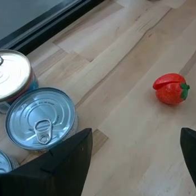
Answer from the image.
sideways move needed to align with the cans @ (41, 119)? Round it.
Left: 11 cm
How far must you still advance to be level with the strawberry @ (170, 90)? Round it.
15 cm
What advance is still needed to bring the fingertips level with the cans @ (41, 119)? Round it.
11 cm
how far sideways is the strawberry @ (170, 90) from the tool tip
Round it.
Right: 6 cm
